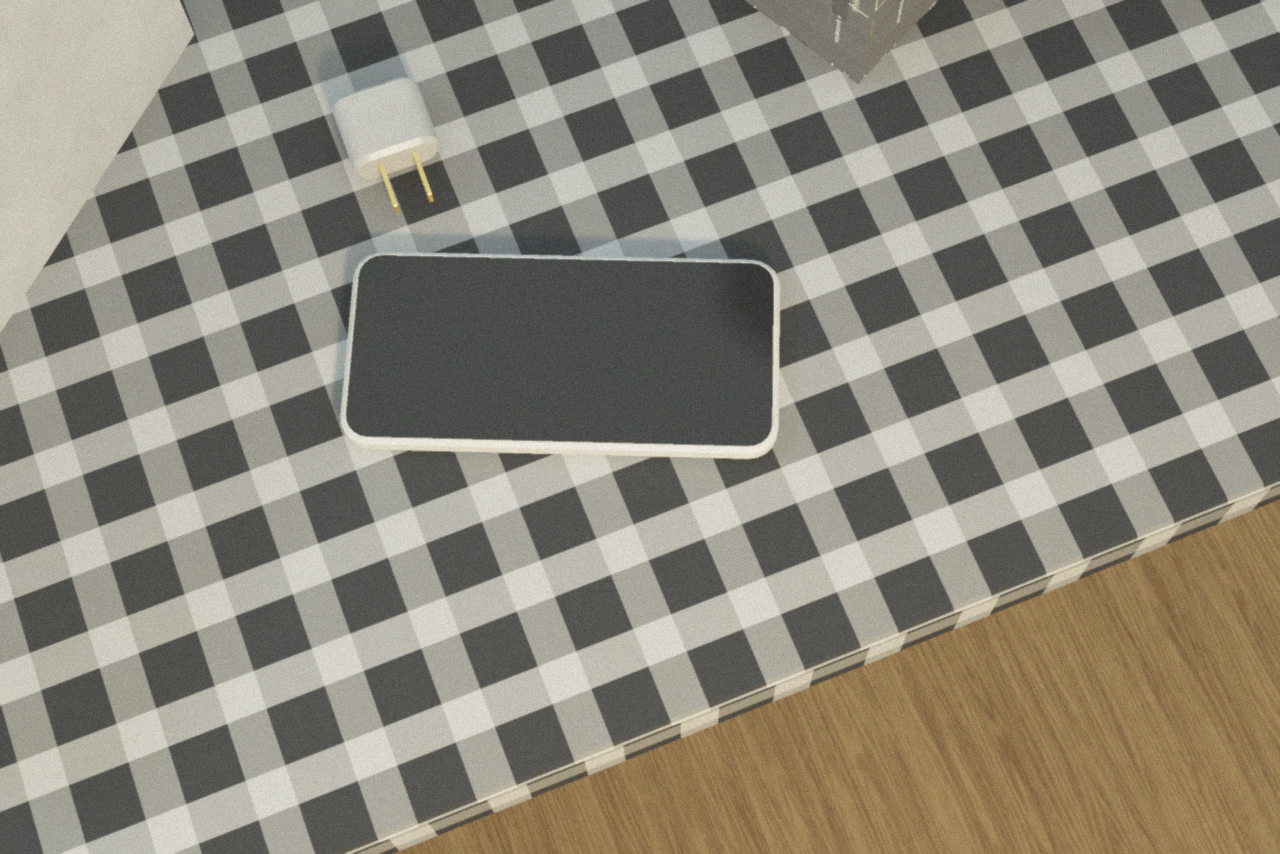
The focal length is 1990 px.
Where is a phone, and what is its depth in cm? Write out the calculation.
Location: (563, 355)
Endpoints: (347, 349), (778, 360)
Apparent size = √((778 - 347)² + (360 - 349)²) = 431 px
Actual size ≈ 14.8 cm
Depth = focal length × actual size / apparent size = 1990 × 14.8 / 431 = 68.3 cm
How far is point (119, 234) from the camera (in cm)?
71.4
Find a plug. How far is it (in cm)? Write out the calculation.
Location: (387, 131)
Endpoints: (351, 161), (434, 132)
Apparent size = √((434 - 351)² + (161 - 132)²) = 88 px
Actual size ≈ 3.1 cm
Depth = focal length × actual size / apparent size = 1990 × 3.1 / 88 = 70.1 cm
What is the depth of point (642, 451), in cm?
67.4
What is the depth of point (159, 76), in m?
0.73
